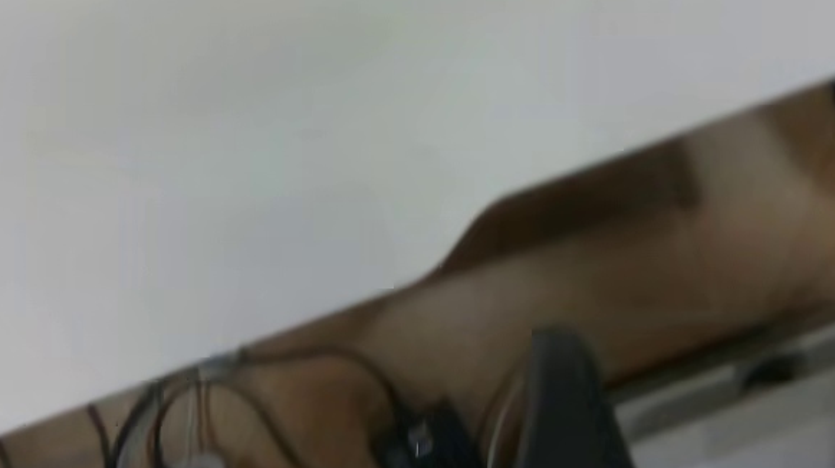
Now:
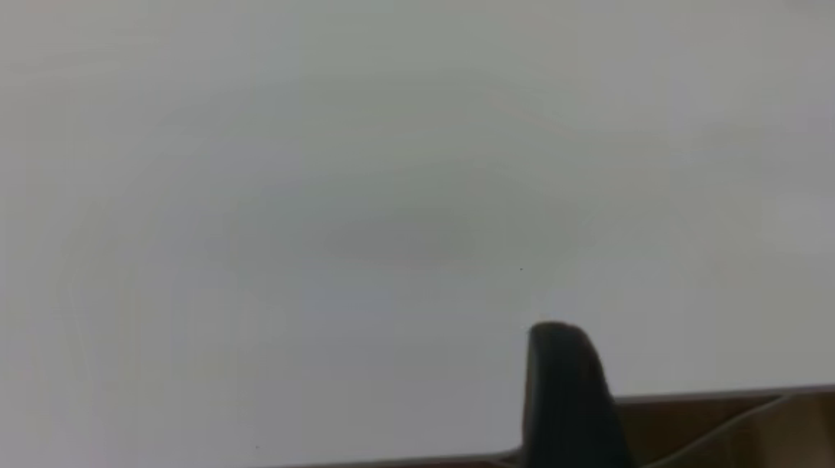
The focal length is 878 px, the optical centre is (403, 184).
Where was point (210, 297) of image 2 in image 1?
[51, 213]
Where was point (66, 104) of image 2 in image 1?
out of view
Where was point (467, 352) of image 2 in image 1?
[348, 193]
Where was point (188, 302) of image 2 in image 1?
[29, 224]
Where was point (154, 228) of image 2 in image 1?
out of view
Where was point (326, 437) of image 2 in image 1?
[226, 322]
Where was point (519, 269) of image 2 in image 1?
[380, 87]
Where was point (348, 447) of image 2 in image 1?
[251, 325]
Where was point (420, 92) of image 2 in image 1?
out of view
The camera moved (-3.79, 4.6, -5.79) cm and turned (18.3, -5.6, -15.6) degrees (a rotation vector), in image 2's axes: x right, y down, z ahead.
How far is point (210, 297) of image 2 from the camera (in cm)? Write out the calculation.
Match in image 1: (51, 213)
Lens distortion: small
Without the rotation = (51, 213) rotated by (-18.3, 5.6, 15.6) degrees = (100, 408)
Disparity in y = 408 - 297 = 111 px
Pixels from centre = 408 - 184 = 224 px
Depth = (focal length * move down - pixels from centre * move ahead) / disparity = (878 * 4.6 - 224 * (-5.79)) / 111 = (4038.8 - (-1296.96)) / 111 = 5335.76 / 111 = 48.1 cm
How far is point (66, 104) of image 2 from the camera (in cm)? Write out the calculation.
Match in image 1: out of view, so can't triangulate
Depth by eye ~ 52.8 cm
